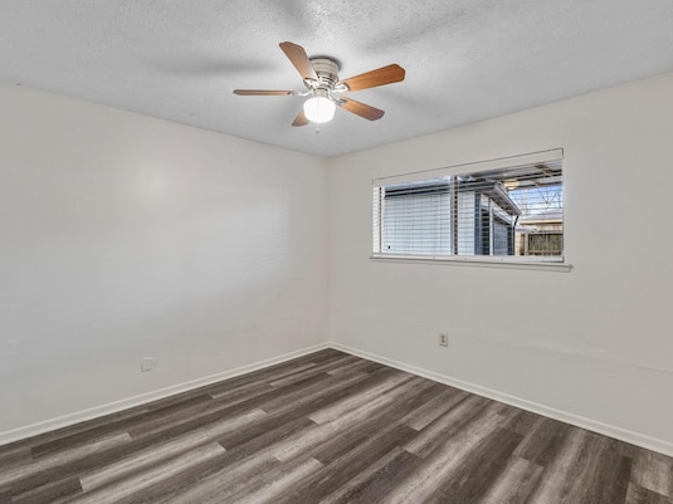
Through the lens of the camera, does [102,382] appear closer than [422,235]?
Yes

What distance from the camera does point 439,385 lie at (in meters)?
3.42

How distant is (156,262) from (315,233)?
6.28 ft

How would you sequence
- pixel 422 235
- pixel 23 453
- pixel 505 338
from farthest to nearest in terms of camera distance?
pixel 422 235 → pixel 505 338 → pixel 23 453

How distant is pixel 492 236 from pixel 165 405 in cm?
318

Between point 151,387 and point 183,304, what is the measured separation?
2.41ft

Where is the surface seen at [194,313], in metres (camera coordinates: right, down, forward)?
(-1.33, 0.57, 3.21)

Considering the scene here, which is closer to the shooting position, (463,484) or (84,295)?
(463,484)

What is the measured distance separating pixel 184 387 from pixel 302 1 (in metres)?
3.10

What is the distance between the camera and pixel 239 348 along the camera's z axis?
357 centimetres

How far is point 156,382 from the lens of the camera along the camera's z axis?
2981mm

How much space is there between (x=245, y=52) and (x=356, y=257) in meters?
2.68

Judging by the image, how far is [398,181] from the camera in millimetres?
3798

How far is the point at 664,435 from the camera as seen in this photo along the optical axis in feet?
7.91

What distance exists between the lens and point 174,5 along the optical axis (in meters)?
1.55

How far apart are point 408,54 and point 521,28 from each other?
560 millimetres

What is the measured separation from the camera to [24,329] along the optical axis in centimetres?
232

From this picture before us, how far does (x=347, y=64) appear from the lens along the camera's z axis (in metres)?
2.08

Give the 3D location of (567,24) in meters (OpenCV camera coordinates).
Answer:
(1.13, -1.12, 1.79)

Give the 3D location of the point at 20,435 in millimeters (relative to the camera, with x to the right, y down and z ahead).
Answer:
(-2163, 1256, 2303)

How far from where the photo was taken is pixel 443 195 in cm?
359

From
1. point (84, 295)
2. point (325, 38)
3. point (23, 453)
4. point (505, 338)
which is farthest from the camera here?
point (505, 338)

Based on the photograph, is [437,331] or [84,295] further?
[437,331]
